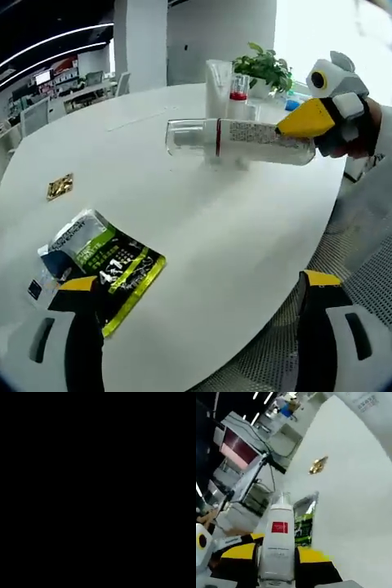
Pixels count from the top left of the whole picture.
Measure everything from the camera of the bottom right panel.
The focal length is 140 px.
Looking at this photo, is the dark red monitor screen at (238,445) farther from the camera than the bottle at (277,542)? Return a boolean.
True
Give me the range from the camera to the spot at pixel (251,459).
~74.4 cm.
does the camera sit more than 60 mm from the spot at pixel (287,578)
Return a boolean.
True
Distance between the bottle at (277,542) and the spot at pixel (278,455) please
~390.9 cm.
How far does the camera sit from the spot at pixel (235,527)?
~177.0 cm.
